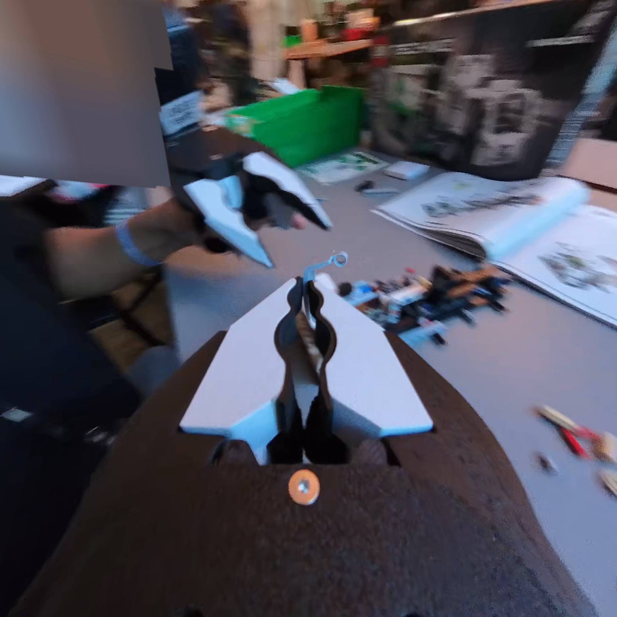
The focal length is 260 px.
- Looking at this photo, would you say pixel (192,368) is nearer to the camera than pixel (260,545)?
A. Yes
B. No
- B
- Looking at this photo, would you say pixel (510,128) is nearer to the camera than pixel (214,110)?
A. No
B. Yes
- B
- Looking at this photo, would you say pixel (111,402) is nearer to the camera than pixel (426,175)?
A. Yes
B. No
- A
